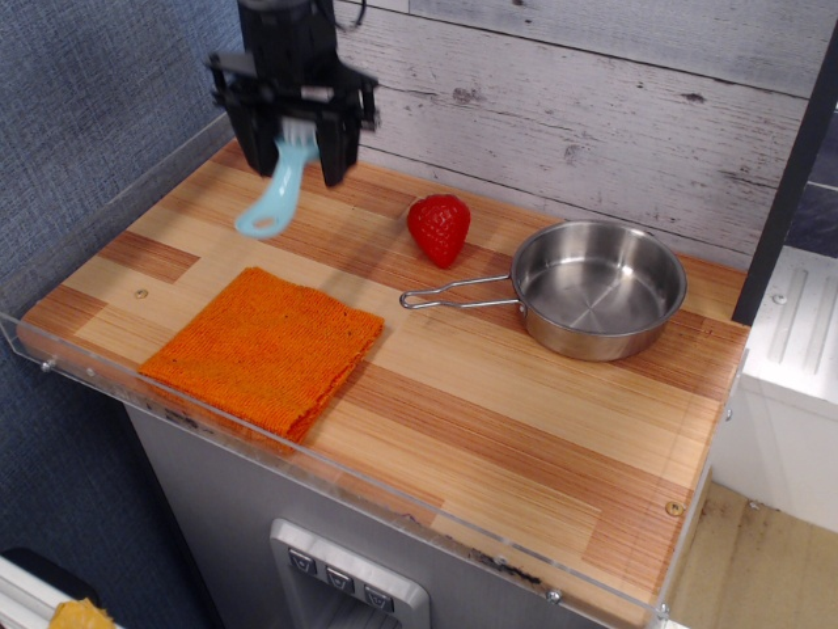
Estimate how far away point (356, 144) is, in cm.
46.0
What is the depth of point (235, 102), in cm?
44.1
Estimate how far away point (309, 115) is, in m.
0.440
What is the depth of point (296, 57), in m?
0.410
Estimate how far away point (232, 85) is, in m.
0.444
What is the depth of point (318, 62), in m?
0.433
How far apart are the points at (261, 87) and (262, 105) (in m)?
0.015
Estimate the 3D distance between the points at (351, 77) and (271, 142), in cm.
7.9
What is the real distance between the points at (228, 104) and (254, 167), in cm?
4.2
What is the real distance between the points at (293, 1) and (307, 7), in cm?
2.0
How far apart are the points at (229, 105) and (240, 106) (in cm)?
0.7
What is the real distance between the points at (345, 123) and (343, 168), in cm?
2.8
